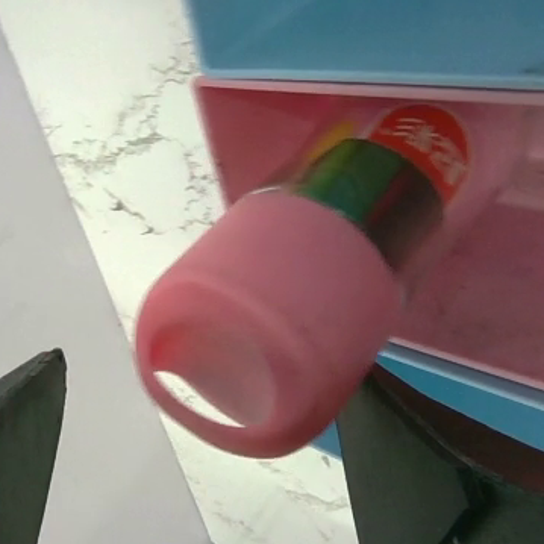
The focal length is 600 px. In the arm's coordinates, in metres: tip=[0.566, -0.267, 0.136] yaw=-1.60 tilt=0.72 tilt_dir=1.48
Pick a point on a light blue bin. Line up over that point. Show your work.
Light blue bin: at (509, 2)
Going straight down, the gripper lands at: (406, 155)
Offset right in the image ≈ 0.022 m
Offset up in the image ≈ 0.069 m
Image right, in the arm's axes = (cos(yaw), sin(yaw)) = (cos(-1.60), sin(-1.60)) = (-0.029, -1.000)
Image up, in the arm's axes = (-sin(yaw), cos(yaw)) = (1.000, -0.029)
Move = offset right · image right + offset up · image up = 0.022 · (-0.029, -1.000) + 0.069 · (1.000, -0.029) = (0.068, -0.024) m
New position = tip + move = (0.566, -0.267) + (0.068, -0.024) = (0.634, -0.291) m
Distance to move = √(0.068² + (-0.024)²) = 0.072 m
Lined up already (within 0.02 m)? 0.072 ≥ 0.02, so no
